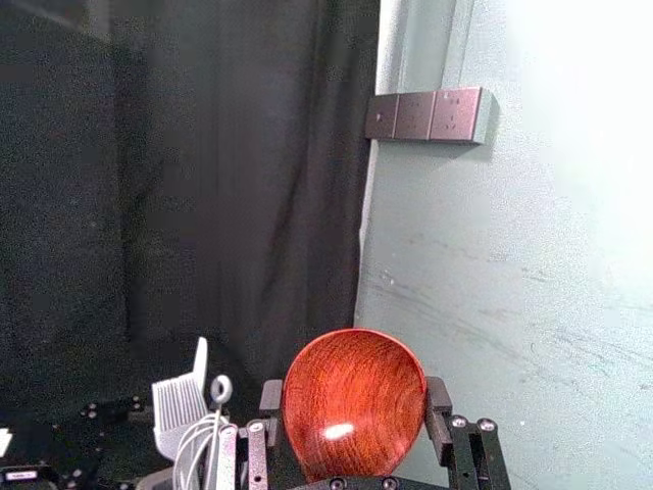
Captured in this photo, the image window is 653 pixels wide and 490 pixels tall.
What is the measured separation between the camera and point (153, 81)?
2.311ft

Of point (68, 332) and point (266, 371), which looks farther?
point (266, 371)

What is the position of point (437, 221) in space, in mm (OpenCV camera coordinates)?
(215, -48, 776)

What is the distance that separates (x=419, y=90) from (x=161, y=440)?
0.741 metres

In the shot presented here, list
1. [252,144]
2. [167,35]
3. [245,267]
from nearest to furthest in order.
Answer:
[167,35] < [252,144] < [245,267]

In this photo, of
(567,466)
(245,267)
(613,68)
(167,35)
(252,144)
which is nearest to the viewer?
(613,68)

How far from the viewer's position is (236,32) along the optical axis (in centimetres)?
73.9

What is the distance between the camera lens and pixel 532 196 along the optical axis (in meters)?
0.633

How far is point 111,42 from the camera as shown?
0.657 m

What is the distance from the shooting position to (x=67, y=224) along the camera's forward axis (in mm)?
694

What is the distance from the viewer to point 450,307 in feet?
2.490

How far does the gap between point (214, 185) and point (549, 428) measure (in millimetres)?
724

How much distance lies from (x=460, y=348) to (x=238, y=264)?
480mm

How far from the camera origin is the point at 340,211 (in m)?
0.895

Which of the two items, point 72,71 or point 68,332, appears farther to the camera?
point 68,332

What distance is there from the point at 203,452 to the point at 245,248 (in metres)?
0.617

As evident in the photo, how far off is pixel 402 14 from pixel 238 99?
372 mm

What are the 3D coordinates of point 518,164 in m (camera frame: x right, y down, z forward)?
(0.313, -0.132, 0.649)

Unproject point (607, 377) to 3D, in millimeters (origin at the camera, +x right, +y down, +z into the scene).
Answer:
(396, 185, 560)

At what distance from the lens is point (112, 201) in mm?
721

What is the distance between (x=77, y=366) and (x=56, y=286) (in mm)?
163

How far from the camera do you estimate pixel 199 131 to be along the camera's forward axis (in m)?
0.761

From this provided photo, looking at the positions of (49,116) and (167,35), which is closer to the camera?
(49,116)
